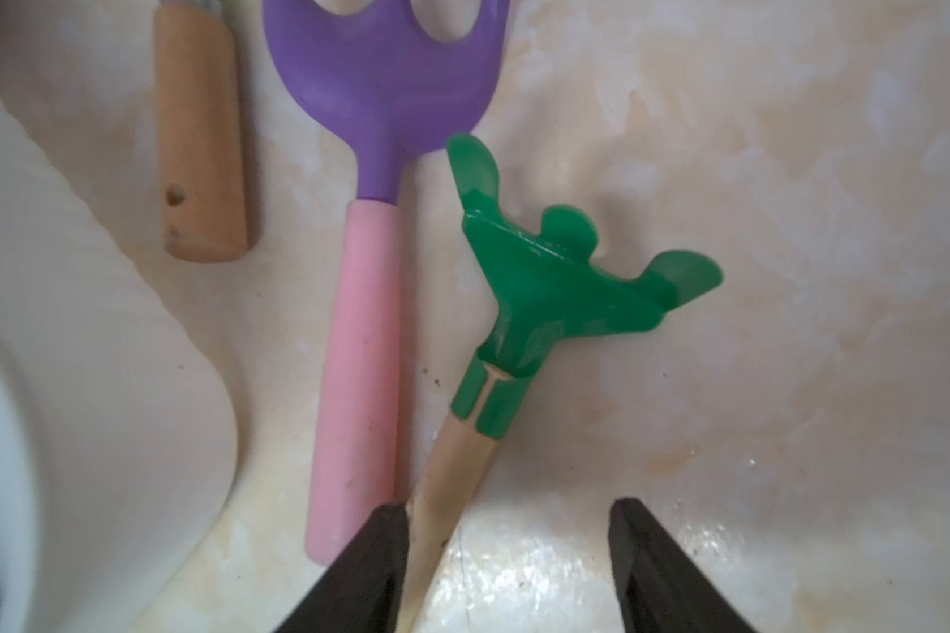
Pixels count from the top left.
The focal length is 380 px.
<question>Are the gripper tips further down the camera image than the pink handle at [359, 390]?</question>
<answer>Yes.</answer>
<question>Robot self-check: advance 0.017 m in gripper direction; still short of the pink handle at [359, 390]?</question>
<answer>Yes.</answer>
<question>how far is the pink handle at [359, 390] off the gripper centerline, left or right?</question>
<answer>46 mm left.</answer>
